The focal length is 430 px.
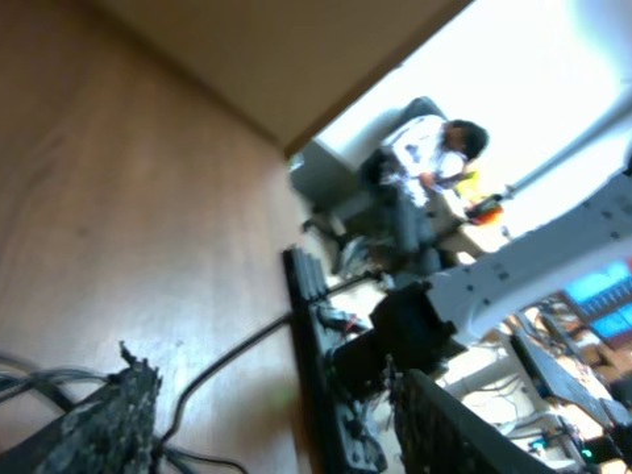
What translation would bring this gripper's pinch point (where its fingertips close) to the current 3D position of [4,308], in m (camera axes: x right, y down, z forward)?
(-0.203, 0.015, 0.179)

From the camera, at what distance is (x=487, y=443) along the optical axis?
0.215ft

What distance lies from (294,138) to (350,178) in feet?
7.371

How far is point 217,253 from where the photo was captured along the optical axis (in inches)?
19.41

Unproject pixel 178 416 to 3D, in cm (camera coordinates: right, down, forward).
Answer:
(-10.9, 14.2, 32.8)

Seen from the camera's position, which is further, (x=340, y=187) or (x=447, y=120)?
(x=340, y=187)

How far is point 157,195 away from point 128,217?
0.207ft

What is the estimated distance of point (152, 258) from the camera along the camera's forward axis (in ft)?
1.338

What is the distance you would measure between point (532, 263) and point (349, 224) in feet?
9.189

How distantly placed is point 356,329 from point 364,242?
252.2 centimetres

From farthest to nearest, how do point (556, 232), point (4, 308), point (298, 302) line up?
1. point (298, 302)
2. point (556, 232)
3. point (4, 308)

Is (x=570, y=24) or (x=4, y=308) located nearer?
(x=4, y=308)

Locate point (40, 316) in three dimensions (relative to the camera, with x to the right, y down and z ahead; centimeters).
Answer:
(-19.6, 5.7, 28.9)

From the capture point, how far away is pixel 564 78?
2.635 metres

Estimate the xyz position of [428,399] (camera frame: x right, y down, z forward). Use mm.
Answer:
(21, 31, 82)

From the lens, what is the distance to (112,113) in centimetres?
49.7

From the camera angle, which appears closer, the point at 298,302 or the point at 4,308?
the point at 4,308

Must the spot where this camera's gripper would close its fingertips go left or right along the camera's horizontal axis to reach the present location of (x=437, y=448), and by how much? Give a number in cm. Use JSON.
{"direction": "right", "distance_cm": 3.0}

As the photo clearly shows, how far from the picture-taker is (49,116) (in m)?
0.413

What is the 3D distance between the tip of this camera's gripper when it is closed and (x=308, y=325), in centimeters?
42.9

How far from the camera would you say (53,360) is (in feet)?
0.915

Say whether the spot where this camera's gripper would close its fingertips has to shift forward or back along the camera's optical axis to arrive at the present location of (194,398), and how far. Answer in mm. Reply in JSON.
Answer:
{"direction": "forward", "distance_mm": 255}

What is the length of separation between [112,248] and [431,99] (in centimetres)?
266.3

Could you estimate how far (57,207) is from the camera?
0.356 meters

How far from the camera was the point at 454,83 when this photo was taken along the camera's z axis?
267.6 centimetres

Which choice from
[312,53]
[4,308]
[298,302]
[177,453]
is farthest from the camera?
[312,53]

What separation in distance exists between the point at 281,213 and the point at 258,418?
1.160 ft
